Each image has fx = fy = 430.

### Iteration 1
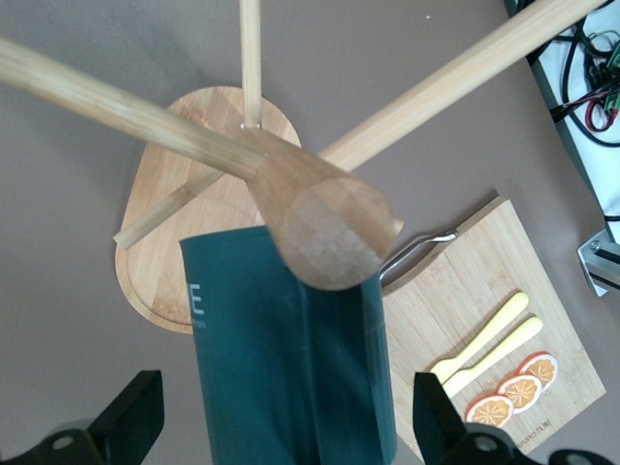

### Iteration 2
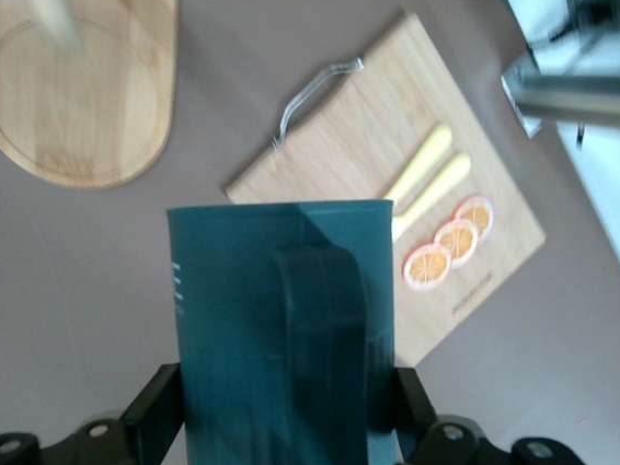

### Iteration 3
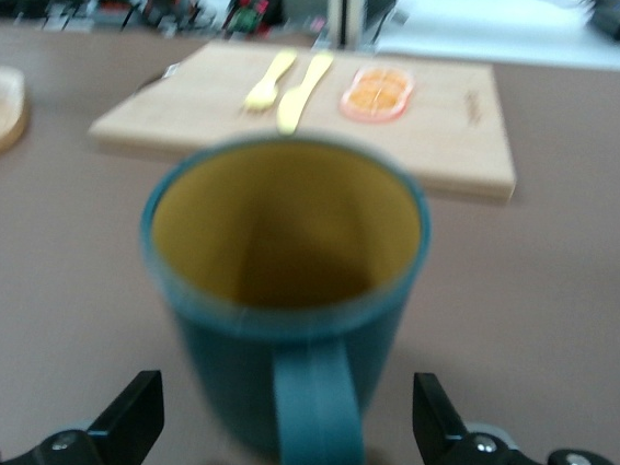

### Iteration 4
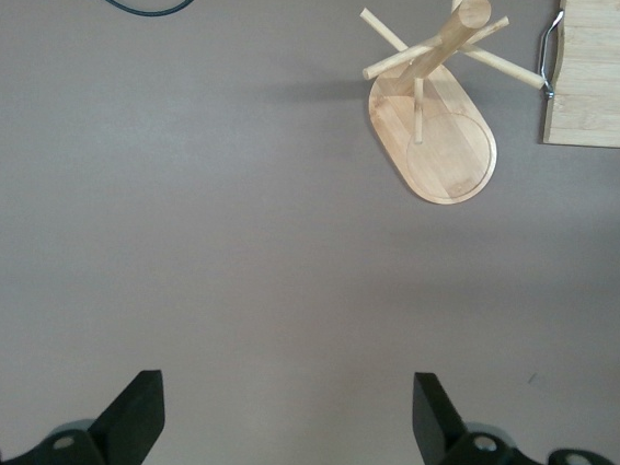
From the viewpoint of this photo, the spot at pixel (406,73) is 0.520 meters away.
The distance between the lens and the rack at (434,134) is 0.597 meters.
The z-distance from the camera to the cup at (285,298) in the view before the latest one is 0.200 meters.
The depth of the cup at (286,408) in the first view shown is 0.126 meters.
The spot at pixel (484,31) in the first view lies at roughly 0.379 meters from the camera.
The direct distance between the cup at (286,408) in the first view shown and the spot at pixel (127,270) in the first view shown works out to 0.274 meters.
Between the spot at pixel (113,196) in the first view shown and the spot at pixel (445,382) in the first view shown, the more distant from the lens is the spot at pixel (445,382) in the first view shown.
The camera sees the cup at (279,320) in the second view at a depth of 0.113 meters.
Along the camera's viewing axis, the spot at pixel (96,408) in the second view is 0.435 meters out.
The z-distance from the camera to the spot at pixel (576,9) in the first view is 0.097 meters.
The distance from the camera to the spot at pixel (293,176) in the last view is 0.619 meters.
